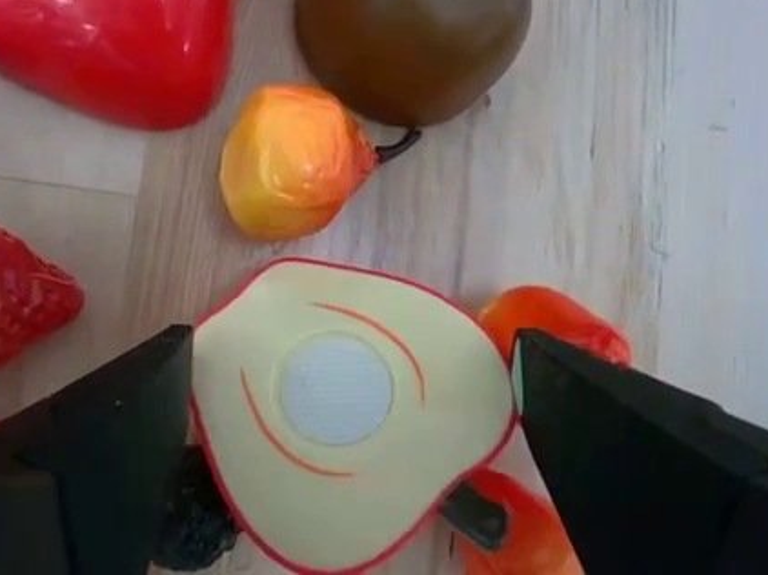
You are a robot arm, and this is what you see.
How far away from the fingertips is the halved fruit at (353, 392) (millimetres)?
9 mm.
